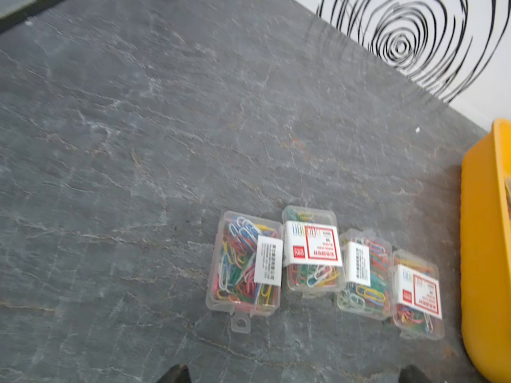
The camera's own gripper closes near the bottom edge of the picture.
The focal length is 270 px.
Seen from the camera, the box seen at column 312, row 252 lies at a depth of 22.4 cm.
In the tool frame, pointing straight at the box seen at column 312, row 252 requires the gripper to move down.
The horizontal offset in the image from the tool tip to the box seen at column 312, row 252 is 1.4 cm to the right.
